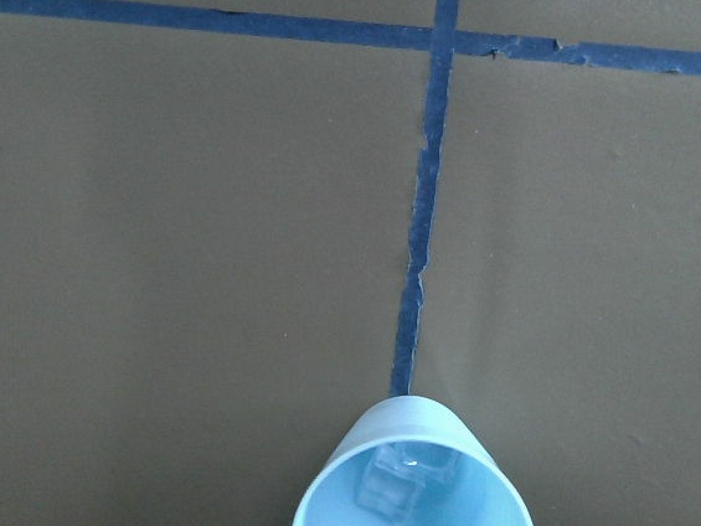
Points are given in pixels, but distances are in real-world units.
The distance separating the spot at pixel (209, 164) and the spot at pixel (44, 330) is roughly 0.111 m.
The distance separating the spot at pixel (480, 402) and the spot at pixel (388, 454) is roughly 0.047 m.
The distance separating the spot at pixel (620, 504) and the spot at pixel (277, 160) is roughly 0.216 m.
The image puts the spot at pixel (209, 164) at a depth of 0.261 m.
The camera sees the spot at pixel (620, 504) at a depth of 0.249 m.
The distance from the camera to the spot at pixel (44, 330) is 0.273 m.
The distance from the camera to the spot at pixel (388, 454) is 0.251 m.
